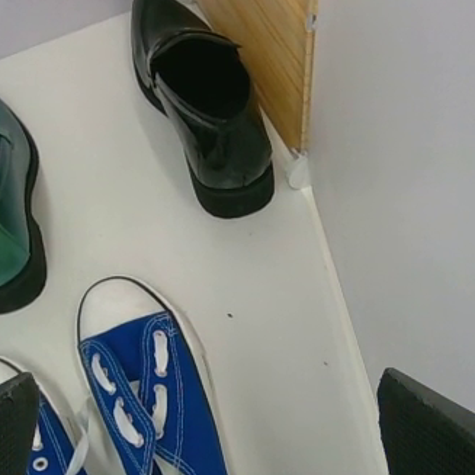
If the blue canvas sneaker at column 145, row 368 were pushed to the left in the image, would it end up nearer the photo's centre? no
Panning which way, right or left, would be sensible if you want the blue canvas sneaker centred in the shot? left
